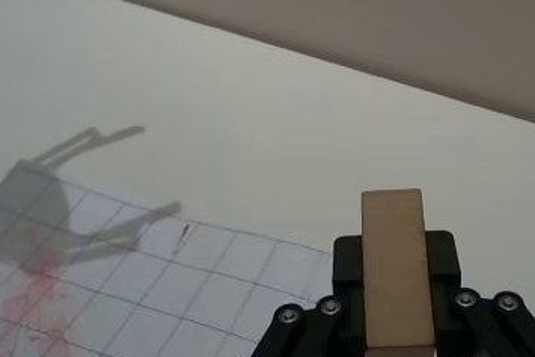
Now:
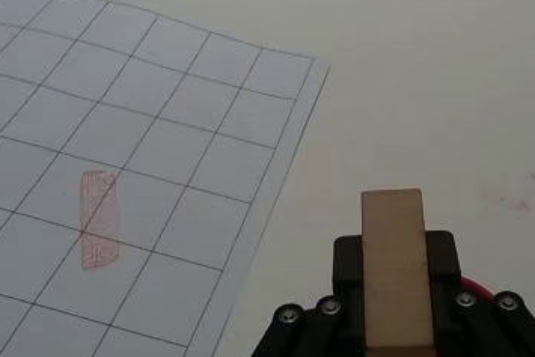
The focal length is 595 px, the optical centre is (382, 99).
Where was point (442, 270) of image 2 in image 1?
on the gripper
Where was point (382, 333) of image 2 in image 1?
moved
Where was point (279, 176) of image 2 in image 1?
out of view
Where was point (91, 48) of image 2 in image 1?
[262, 289]
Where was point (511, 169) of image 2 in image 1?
out of view
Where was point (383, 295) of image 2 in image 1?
moved
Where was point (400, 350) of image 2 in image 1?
moved
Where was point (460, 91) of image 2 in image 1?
out of view
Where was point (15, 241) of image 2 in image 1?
out of view
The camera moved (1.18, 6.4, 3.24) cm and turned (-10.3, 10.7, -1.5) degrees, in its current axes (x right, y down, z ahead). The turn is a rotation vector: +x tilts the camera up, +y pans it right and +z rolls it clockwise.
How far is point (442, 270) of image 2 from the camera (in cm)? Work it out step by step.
Same point in image 1: it moves with the camera, so can't triangulate
Depth ~ 15.3 cm
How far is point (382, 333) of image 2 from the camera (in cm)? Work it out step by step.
Same point in image 1: it moved, so can't triangulate
Depth ~ 14.4 cm
